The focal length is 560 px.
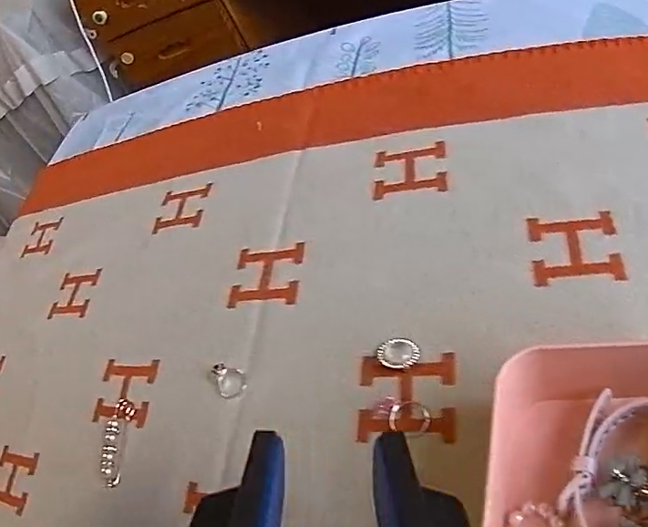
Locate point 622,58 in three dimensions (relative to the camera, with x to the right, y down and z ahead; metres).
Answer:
(0.205, -0.145, 0.329)

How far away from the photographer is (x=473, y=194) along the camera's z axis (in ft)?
1.003

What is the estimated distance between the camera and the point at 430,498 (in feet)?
0.311

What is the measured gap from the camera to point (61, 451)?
30.9cm

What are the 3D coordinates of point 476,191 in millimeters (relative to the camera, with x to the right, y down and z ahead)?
(86, -42, 307)

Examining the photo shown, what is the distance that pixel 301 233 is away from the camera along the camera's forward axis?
0.340 metres

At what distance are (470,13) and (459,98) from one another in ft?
0.429

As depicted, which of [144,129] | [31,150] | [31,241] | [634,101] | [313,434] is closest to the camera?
[313,434]

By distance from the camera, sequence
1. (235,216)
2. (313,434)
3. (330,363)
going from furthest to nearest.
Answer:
(235,216), (330,363), (313,434)

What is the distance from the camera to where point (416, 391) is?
247mm

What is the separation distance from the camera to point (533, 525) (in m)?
0.186

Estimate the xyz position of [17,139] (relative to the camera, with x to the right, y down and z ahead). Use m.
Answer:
(-0.835, -0.350, 1.339)

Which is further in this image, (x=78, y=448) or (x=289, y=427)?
(x=78, y=448)

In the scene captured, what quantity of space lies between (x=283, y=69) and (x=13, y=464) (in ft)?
1.289

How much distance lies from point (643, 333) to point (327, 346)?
155 millimetres

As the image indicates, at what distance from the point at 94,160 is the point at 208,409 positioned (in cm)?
34.7

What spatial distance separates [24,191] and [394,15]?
1.421m

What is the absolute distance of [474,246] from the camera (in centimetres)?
28.4

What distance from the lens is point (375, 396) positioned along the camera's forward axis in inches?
9.99

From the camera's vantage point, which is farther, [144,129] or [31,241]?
[144,129]

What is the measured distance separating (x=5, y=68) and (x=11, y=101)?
0.331 feet

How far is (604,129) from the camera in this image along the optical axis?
299mm

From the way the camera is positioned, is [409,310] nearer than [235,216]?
Yes
